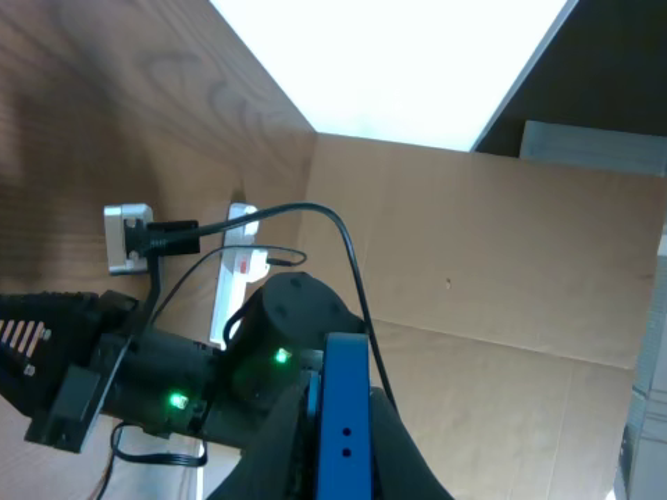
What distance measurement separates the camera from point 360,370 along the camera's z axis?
8.2 cm

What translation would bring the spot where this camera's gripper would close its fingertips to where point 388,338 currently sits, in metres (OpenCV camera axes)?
(0.126, 0.168, 0.938)

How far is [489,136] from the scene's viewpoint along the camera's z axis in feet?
3.072

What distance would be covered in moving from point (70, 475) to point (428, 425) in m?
0.782

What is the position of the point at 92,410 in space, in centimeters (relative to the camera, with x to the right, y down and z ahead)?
(-12.3, 8.2, 23.1)

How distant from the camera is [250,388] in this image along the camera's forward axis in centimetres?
25.2

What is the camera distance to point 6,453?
326 millimetres

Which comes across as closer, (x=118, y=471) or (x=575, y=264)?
(x=118, y=471)

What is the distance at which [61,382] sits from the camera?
0.244 metres

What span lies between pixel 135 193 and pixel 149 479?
359 millimetres

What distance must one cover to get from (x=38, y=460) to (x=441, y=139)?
85.4 cm

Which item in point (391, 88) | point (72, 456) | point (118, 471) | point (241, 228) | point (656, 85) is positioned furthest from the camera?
point (656, 85)

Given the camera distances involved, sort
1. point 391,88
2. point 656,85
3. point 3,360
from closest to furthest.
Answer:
point 3,360 < point 391,88 < point 656,85

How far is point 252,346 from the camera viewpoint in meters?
0.246

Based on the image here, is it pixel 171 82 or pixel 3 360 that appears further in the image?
pixel 171 82

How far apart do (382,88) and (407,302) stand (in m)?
0.501

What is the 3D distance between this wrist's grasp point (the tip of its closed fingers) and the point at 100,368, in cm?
18.5

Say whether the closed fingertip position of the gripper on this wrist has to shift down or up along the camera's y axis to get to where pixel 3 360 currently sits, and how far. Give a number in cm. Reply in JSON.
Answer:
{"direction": "down", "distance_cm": 2.8}

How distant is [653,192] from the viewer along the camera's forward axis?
899 mm

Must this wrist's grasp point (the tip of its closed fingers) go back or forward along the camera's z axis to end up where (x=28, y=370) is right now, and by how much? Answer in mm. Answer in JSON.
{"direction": "forward", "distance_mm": 159}

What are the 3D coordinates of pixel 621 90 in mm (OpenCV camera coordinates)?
(583, -322, 898)

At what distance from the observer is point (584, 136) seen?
253.9 centimetres

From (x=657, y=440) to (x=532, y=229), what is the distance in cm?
278.6

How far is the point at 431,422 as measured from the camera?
101.1 centimetres

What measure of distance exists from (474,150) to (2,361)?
3.040 feet

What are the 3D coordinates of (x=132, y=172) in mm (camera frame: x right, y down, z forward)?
(-184, -71, 414)

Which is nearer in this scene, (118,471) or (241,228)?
(118,471)
